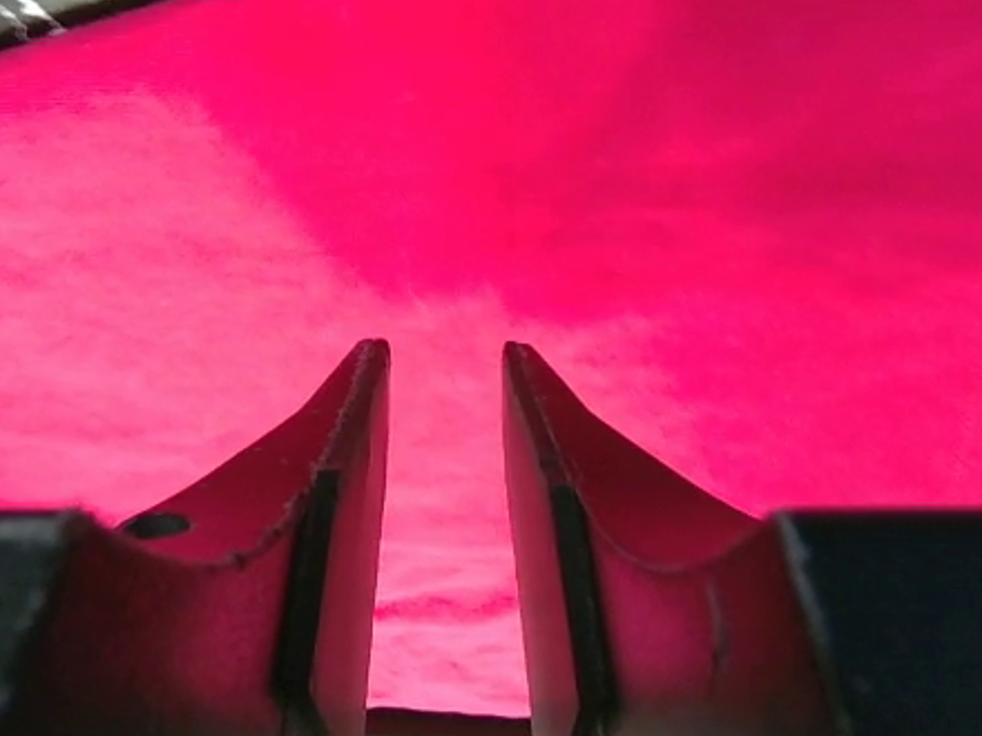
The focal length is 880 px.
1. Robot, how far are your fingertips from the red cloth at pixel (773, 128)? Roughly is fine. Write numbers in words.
sixty-five millimetres
